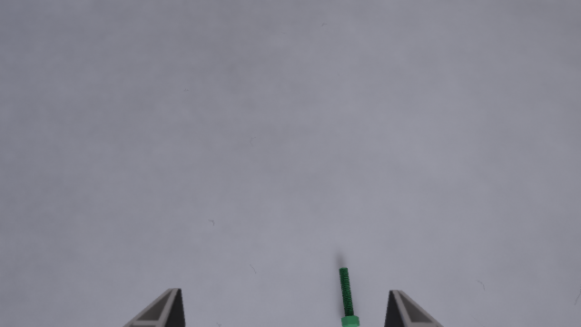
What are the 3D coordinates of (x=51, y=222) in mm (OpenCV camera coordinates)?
(-160, 39, 262)

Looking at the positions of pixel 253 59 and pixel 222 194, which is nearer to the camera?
pixel 222 194

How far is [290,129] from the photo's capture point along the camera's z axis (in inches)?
12.42

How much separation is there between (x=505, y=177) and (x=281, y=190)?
0.567ft

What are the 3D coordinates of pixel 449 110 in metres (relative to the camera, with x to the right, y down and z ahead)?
(0.137, -0.046, 0.336)

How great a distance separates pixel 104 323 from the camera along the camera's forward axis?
0.755 ft

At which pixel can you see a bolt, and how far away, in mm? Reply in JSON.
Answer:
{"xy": [347, 301], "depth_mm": 238}

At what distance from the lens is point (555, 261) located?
0.267 meters

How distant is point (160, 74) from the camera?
340 millimetres

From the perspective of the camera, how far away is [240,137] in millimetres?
308

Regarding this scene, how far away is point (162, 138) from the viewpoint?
0.304 meters

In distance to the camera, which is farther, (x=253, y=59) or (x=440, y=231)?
(x=253, y=59)

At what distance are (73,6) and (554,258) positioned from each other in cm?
46.3

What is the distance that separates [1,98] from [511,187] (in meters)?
0.408

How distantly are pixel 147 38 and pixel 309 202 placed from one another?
0.221 metres

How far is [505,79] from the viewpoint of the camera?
36.0 cm

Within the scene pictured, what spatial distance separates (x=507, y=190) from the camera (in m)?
0.296
